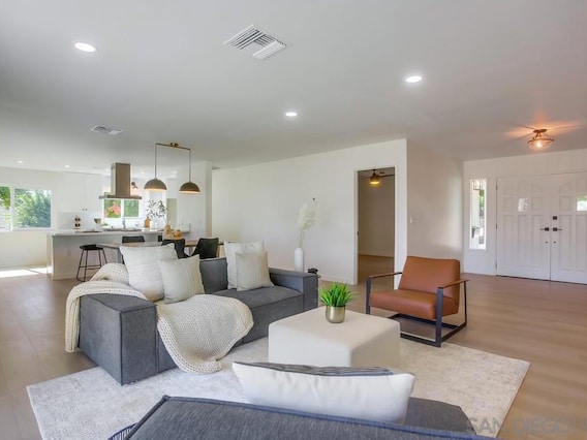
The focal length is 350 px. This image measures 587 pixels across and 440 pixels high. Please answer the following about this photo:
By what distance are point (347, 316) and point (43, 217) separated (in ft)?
32.0

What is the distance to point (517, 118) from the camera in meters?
4.49

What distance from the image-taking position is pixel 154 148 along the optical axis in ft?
21.3

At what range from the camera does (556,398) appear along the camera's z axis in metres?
2.37

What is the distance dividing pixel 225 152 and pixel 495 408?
5.83 m

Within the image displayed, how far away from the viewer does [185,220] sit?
8477 millimetres

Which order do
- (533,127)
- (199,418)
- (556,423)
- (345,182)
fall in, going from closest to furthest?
(199,418)
(556,423)
(533,127)
(345,182)

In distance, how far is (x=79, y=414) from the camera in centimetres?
214

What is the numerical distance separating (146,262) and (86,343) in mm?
820

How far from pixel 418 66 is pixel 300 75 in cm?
103

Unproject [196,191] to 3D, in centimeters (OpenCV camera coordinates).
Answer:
(-183, -54, 658)

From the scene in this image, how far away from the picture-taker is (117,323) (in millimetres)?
2474

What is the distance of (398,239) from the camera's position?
5776mm

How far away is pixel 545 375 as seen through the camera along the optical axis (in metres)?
2.70

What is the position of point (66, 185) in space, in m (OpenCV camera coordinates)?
(-6.27, -0.96, 9.59)

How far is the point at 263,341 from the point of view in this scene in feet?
11.1

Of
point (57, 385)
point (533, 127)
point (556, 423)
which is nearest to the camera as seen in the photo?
point (556, 423)

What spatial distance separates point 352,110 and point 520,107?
1955mm

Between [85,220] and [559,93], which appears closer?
[559,93]

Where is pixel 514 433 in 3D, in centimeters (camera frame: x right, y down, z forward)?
(128, 123, 200)

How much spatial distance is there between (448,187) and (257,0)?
6.11 meters

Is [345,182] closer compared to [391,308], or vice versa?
[391,308]

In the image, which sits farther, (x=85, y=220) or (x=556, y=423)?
(x=85, y=220)
